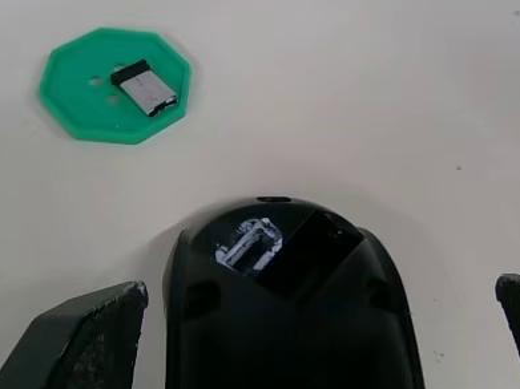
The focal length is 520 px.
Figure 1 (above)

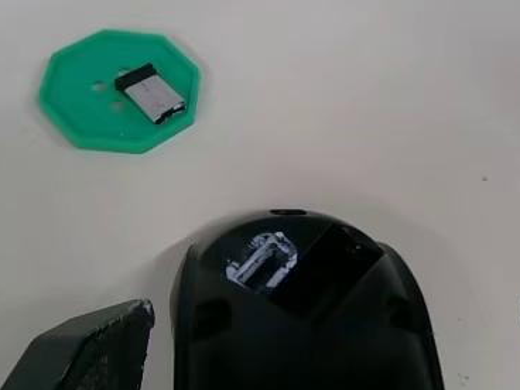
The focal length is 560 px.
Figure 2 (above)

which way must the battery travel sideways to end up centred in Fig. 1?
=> right
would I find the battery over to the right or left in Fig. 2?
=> left
